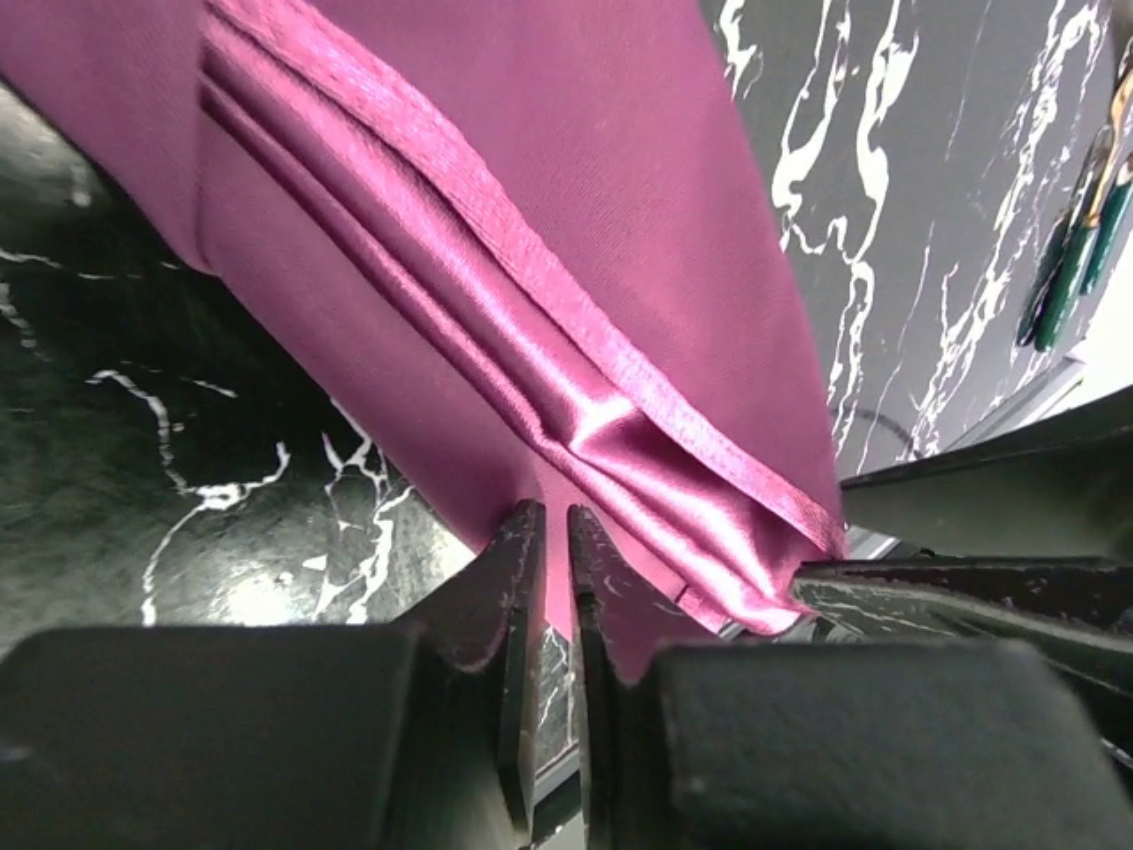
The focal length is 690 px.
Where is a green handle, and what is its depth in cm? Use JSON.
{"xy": [1068, 282], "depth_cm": 39.1}
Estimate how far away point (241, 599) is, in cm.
12.6
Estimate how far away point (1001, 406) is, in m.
0.44
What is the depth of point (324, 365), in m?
0.11
